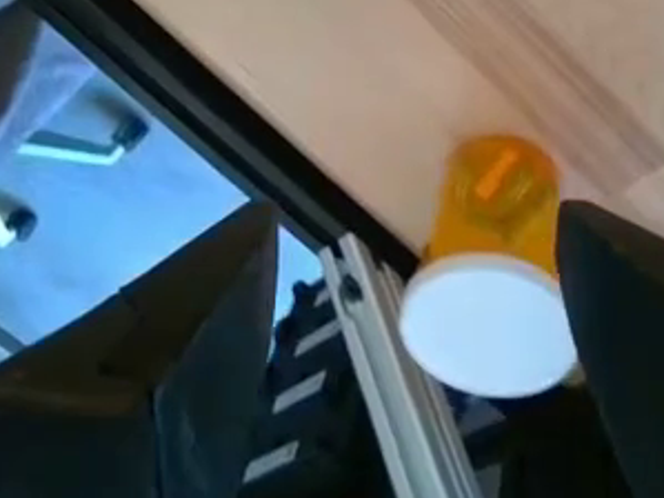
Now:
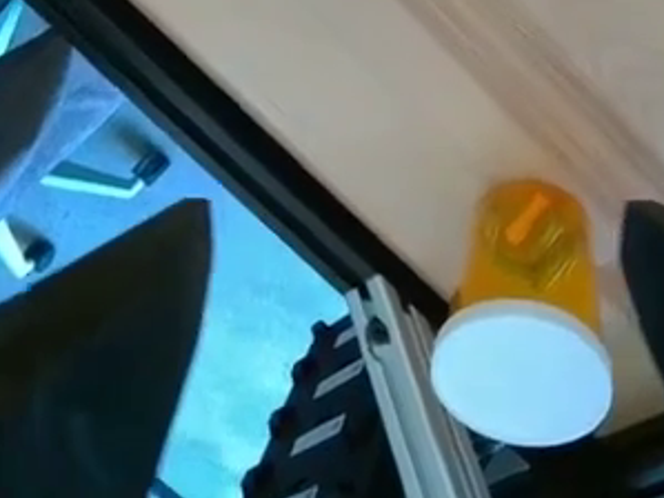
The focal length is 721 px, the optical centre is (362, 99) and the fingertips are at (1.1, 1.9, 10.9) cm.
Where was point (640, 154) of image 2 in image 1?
[610, 108]
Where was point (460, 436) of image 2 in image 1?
[434, 390]
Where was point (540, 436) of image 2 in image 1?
[508, 388]
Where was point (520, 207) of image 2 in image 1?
[489, 163]
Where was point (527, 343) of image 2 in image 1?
[494, 296]
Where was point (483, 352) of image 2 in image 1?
[451, 306]
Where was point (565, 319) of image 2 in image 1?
[531, 272]
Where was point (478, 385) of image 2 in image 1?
[447, 339]
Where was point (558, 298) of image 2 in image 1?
[526, 251]
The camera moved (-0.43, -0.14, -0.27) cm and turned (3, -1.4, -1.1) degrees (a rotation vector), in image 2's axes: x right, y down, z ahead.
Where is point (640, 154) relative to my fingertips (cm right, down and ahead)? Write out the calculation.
Match in image 1: (610, 108)
Lens distortion: small, but the parallax is too slight for a reliable depth
Depth by eye: about 21.4 cm
Right of the camera = (x - centre x) * depth / focal length = (640 - 362) * 21.4 / 721 = 8.3 cm
Down from the camera = (y - centre y) * depth / focal length = (154 - 99) * 21.4 / 721 = 1.6 cm
Offset = (right, down, depth) - fingertips = (8.3, 1.6, 21.4) - (1.1, 1.9, 10.9) = (7.2, -0.3, 10.5) cm
Between the fingers? no
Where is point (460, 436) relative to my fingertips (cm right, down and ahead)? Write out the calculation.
Match in image 1: (434, 390)
Lens distortion: small, but the parallax is too slight for a reliable depth
Depth by eye: about 23.6 cm
Right of the camera = (x - centre x) * depth / focal length = (460 - 362) * 23.6 / 721 = 3.2 cm
Down from the camera = (y - centre y) * depth / focal length = (436 - 99) * 23.6 / 721 = 11.0 cm
Offset = (right, down, depth) - fingertips = (3.2, 11.0, 23.6) - (1.1, 1.9, 10.9) = (2.1, 9.1, 12.7) cm
Between the fingers? no
